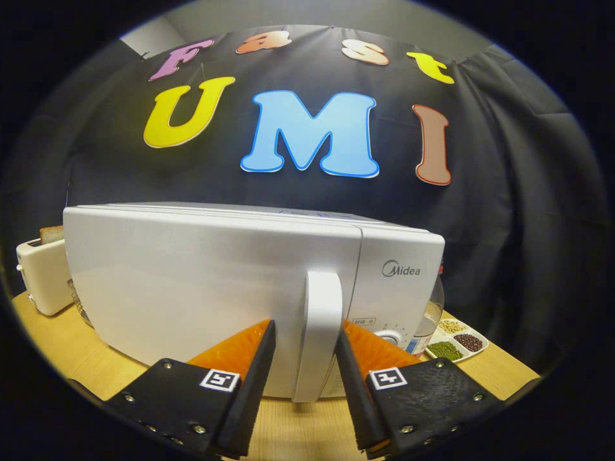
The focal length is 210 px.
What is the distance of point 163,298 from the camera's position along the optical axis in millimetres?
130

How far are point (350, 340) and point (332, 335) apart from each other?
1.2cm

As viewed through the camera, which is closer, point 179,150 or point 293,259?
point 293,259

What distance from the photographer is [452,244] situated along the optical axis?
0.513 metres

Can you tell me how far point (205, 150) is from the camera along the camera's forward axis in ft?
1.577

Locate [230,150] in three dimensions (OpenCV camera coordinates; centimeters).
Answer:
(-19.8, -23.9, 48.2)

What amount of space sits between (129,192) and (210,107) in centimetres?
39.3

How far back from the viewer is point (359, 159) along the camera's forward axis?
1.575ft

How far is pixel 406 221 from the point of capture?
1.661 feet

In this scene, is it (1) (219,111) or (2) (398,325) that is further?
(1) (219,111)

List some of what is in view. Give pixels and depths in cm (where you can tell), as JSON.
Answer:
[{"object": "white microwave", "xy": [248, 282], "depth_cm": 13.0}, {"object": "cream toaster", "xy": [43, 275]}, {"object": "white divided dish", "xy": [457, 342], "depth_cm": 25.5}, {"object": "clear glass vessel", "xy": [430, 320]}, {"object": "dial", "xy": [392, 335], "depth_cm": 13.7}, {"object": "wooden counter", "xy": [81, 358]}]

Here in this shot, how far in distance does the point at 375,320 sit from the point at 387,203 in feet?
1.379

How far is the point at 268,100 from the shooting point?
46.8cm

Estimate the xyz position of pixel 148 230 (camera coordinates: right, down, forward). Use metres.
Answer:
(-0.116, -0.002, 0.122)

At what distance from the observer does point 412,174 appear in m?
0.491

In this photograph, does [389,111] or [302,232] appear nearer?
[302,232]

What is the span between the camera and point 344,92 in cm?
46.7

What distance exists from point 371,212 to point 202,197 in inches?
17.08
